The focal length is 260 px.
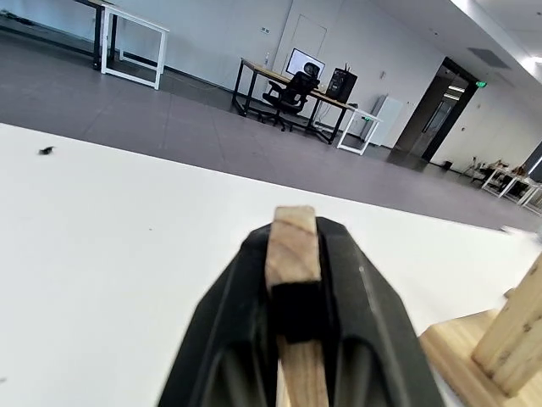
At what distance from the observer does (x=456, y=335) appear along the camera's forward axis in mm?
253

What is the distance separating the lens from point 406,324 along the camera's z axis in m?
0.057

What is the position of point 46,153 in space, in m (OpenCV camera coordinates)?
(-0.267, -0.072, 0.293)

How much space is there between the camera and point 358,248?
2.76 inches

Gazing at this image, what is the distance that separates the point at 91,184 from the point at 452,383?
1.330ft

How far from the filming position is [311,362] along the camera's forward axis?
0.233 ft

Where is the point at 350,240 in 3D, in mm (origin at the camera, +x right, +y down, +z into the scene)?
(20, 7, 72)

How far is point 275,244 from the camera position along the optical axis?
6.8 cm

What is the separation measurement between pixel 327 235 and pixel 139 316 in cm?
17.2

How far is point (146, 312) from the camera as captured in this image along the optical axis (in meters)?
0.188

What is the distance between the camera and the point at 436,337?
0.817 ft

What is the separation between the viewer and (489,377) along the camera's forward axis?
21.7 cm

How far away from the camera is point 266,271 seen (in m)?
0.063

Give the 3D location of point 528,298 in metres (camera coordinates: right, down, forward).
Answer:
(0.195, 0.064, 0.198)

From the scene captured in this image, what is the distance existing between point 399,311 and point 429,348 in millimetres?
248
